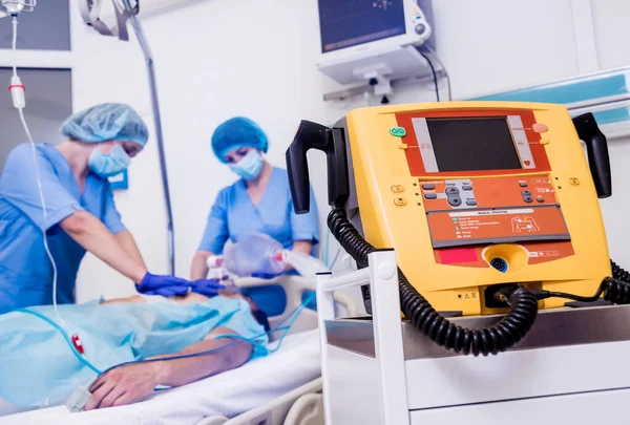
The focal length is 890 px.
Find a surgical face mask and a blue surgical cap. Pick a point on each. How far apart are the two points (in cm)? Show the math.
Surgical face mask: at (108, 162), depth ≈ 271.8 cm
Blue surgical cap: at (106, 125), depth ≈ 274.3 cm
Difference across the image ≈ 11.6 cm
Depth difference = 274.3 - 271.8 = 2.5 cm
Distance = √(difference across the image² + depth difference²) = √(11.6² + 2.5²) = 11.9 cm
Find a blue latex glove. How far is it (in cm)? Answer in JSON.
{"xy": [163, 285], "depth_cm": 277.0}
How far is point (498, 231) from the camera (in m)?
1.72
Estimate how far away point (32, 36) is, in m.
2.62
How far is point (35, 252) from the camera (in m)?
2.49
